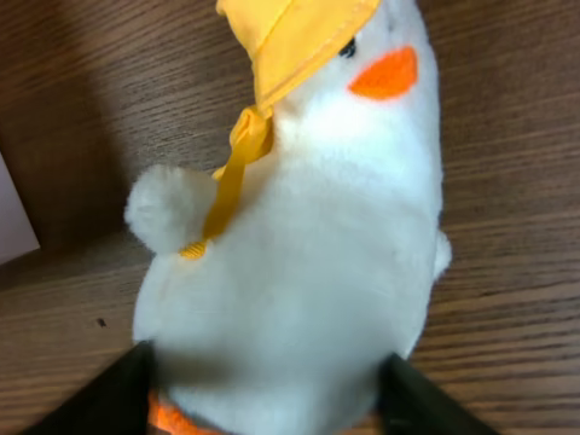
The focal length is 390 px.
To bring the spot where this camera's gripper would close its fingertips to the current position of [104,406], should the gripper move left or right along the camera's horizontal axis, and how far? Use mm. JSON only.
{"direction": "left", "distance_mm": 25}

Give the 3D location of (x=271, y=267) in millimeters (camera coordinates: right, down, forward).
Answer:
(-4, 10, 80)

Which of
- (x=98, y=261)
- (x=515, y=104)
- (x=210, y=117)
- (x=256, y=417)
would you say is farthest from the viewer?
(x=98, y=261)

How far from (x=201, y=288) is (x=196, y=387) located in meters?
0.02

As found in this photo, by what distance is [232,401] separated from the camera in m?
0.08

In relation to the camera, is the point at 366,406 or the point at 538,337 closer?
the point at 366,406

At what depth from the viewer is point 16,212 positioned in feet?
0.56

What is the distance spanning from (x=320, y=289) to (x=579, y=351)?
106 millimetres

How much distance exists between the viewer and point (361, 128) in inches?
3.34

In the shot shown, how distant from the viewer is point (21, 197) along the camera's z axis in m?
0.17

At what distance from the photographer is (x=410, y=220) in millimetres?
86

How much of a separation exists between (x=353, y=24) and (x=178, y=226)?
54 mm

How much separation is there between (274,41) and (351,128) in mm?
25

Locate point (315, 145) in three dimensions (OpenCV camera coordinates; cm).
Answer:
(0.6, -1.6, 8.5)

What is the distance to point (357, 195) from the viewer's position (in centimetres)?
8.4

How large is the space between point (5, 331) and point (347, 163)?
0.652ft

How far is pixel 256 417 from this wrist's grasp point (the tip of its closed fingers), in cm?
1.9

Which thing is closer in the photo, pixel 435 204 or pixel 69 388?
pixel 435 204

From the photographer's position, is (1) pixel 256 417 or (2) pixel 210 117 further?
(2) pixel 210 117

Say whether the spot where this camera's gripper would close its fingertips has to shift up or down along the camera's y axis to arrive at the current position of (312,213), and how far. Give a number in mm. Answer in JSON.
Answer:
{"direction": "up", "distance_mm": 35}

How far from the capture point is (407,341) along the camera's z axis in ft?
0.28

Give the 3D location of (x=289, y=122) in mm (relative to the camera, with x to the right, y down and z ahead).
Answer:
(0, -21, 86)

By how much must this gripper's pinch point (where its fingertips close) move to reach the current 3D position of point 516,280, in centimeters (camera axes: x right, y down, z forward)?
(7.9, -1.4, 3.7)

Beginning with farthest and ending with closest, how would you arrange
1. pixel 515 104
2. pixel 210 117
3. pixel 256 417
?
pixel 210 117 > pixel 515 104 > pixel 256 417

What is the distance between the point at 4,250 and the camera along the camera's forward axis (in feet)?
0.56

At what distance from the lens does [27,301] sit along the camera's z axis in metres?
0.18
